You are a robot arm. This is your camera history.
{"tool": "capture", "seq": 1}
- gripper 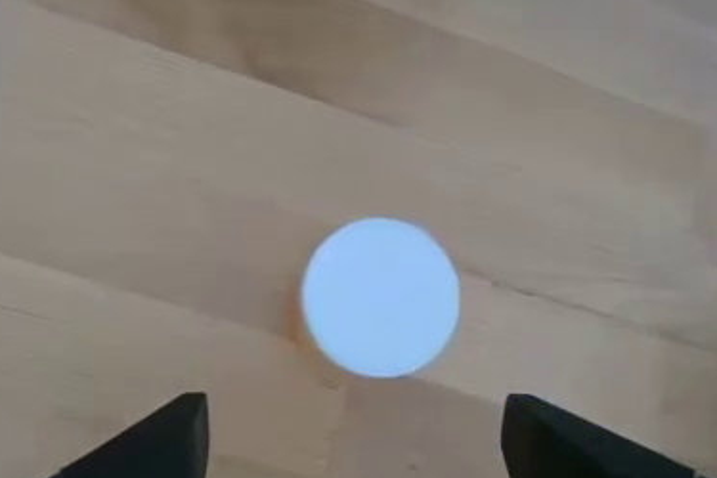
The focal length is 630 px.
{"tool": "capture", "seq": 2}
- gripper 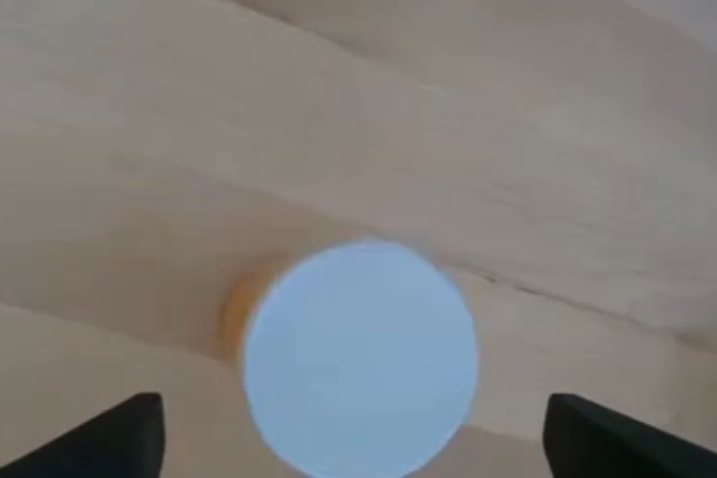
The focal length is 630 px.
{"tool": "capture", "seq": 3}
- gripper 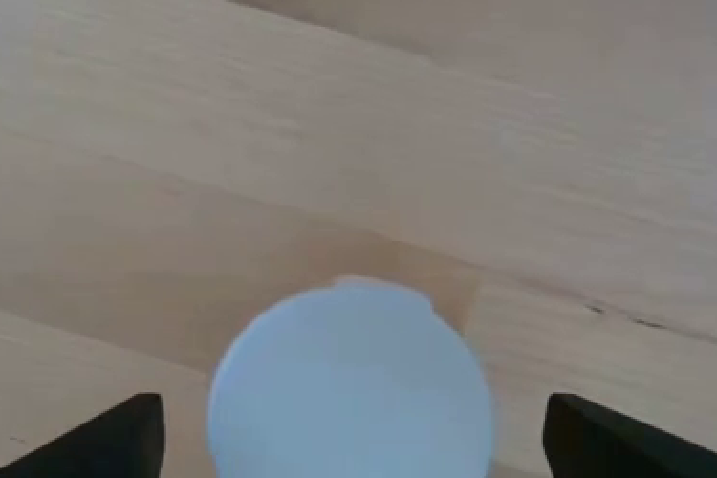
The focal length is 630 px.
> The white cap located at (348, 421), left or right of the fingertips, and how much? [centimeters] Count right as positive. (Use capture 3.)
-0.4
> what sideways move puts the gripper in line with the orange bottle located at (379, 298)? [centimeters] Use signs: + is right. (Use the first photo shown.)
1.0
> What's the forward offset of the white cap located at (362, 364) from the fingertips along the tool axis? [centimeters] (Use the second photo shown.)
0.6
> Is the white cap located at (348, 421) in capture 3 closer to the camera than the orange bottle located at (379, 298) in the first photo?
yes
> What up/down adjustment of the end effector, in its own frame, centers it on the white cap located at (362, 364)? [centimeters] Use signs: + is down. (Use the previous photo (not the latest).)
-0.6
